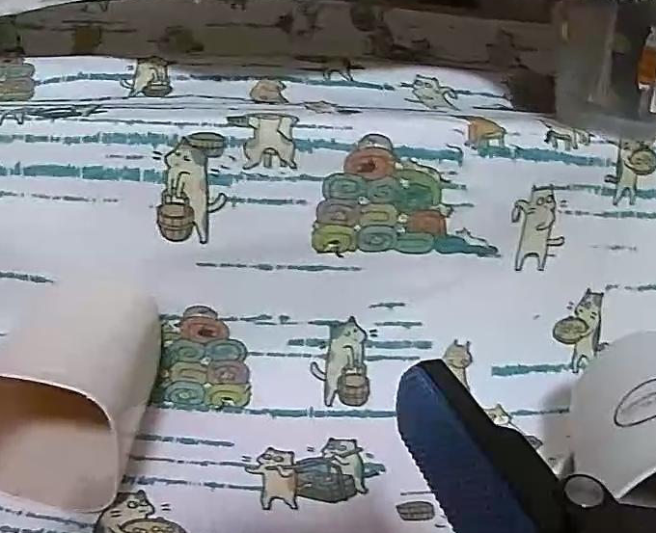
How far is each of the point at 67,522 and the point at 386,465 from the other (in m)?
0.151

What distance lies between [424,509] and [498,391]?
0.110m

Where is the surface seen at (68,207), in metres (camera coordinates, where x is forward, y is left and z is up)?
(0.279, 0.131, 0.029)

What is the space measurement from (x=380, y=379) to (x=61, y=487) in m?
0.182

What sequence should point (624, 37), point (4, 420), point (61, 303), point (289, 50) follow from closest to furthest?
point (4, 420) < point (61, 303) < point (624, 37) < point (289, 50)

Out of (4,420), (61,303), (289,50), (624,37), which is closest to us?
(4,420)

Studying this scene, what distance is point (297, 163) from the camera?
0.290 m

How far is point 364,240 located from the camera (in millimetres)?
314

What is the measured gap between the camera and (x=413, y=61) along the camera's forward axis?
1.369 ft

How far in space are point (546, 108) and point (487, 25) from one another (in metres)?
0.106

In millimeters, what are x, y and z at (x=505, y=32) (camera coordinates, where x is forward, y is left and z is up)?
(448, -156, 182)

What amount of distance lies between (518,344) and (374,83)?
0.620ft

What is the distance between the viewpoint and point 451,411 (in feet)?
0.339

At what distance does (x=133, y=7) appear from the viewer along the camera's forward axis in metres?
0.386

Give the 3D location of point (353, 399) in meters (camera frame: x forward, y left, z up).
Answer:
(0.331, -0.017, -0.075)

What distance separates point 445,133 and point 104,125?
0.175 m

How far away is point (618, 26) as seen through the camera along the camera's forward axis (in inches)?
11.41

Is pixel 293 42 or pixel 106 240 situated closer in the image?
pixel 106 240

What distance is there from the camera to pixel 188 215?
290 mm

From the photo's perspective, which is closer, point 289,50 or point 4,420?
point 4,420

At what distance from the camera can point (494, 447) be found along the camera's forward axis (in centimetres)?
9.1

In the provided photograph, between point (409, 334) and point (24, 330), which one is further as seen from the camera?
point (409, 334)

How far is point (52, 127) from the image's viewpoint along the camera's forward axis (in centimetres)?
26.4
